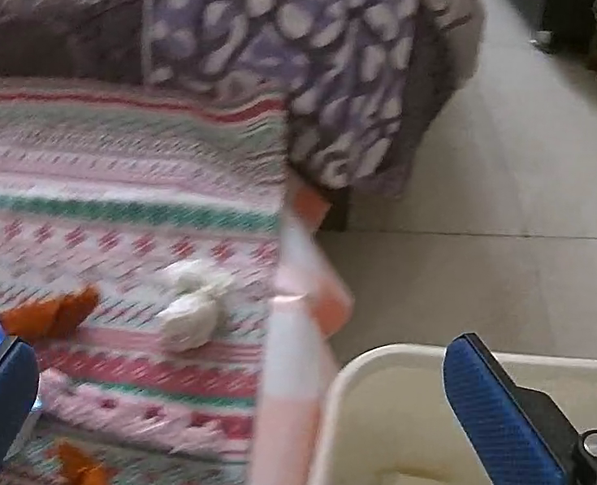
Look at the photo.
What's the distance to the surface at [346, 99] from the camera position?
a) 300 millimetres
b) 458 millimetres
b
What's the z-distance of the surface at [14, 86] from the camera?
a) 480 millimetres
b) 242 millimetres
a
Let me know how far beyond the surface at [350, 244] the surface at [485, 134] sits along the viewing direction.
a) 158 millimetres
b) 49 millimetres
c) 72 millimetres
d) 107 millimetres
a
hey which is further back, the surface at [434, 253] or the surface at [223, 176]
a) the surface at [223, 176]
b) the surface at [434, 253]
b
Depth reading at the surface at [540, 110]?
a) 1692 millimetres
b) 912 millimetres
b
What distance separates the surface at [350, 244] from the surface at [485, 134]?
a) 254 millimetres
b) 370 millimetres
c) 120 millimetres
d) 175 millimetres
b
